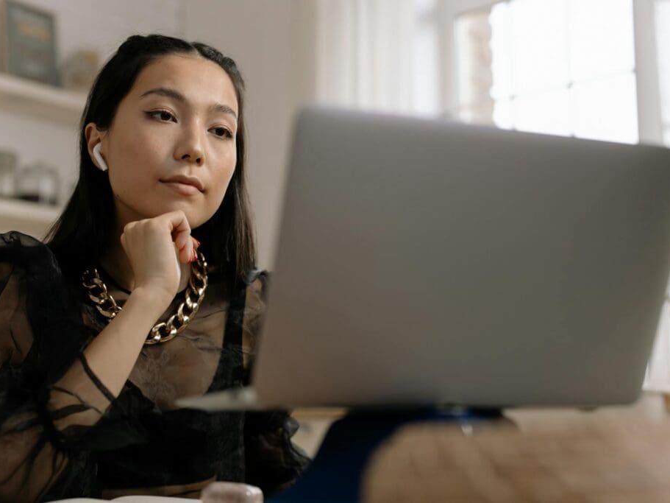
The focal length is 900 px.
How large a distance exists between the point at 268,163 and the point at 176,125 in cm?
224

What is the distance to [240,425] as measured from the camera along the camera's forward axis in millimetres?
1521

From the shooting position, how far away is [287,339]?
2.38 ft

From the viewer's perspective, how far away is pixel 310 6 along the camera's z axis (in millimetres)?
3415

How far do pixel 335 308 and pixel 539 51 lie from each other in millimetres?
2628

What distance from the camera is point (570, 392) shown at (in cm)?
84

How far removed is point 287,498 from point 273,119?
3029 mm

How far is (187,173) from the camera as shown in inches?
57.2

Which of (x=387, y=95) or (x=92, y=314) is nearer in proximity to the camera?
(x=92, y=314)

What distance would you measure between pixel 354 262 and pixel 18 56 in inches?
121

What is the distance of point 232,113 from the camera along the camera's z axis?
5.06ft

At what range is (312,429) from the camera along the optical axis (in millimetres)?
3130

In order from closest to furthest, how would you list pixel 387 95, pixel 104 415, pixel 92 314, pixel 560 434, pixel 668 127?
pixel 560 434 < pixel 104 415 < pixel 92 314 < pixel 668 127 < pixel 387 95

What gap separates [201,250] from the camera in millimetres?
1642

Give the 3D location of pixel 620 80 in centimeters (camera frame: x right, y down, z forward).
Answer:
(93, -55, 293)

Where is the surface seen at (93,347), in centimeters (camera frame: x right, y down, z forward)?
(-32, 13, 121)

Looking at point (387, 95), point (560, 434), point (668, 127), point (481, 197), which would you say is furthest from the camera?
point (387, 95)

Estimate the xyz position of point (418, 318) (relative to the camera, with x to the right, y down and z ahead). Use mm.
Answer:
(70, 56, 757)

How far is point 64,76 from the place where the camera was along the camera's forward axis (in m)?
3.61

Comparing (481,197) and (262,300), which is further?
(262,300)

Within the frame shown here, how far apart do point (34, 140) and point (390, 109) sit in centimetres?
146

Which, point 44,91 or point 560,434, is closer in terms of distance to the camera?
point 560,434

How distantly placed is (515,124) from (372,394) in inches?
102
